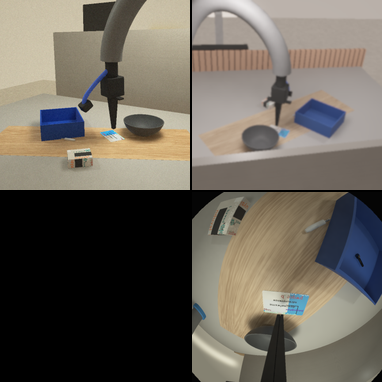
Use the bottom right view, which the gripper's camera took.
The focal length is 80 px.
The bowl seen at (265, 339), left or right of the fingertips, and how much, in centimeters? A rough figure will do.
6 cm left to line up with the bowl seen at (265, 339).
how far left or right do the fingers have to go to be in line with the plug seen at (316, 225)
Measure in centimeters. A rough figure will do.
That's 5 cm right.
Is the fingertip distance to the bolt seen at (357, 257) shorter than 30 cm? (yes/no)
yes
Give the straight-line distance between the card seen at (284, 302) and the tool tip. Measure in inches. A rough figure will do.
approx 1 in
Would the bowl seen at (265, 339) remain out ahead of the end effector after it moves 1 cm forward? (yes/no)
yes
